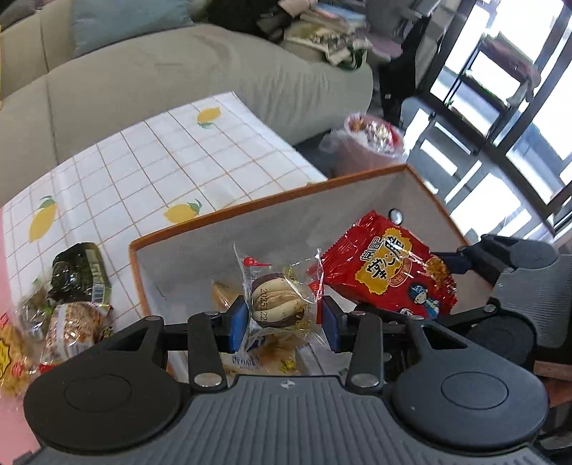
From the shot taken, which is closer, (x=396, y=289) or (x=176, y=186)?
(x=396, y=289)

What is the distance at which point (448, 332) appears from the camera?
7.8cm

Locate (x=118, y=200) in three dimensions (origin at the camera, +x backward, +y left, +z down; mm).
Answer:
(-306, 229, -52)

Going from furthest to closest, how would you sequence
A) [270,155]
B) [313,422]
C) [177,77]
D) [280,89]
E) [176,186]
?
[280,89] > [177,77] > [270,155] > [176,186] > [313,422]

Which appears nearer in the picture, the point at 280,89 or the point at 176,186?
the point at 176,186

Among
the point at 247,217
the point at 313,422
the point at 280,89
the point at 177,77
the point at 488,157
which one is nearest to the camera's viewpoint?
the point at 313,422

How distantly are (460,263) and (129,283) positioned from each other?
32.5cm

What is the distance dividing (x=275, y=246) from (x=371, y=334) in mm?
208

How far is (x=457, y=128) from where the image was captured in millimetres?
1532

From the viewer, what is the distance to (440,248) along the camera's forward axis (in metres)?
0.271

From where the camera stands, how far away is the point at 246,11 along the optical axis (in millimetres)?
641

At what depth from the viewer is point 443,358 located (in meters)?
0.061

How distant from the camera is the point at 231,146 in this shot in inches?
15.56

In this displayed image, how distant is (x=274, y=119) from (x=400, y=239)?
57.1cm

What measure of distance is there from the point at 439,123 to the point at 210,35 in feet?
5.690

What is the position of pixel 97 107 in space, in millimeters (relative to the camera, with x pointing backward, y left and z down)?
(-396, 394, -273)

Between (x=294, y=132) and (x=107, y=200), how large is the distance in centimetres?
58.2

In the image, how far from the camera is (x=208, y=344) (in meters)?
0.077

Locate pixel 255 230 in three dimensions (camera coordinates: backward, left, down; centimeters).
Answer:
(-23.4, 2.9, -0.7)

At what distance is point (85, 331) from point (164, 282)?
9.5cm

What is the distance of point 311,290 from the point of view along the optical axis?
14.3 cm

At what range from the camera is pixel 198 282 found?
10.44 inches

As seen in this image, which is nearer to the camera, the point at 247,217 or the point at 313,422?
the point at 313,422
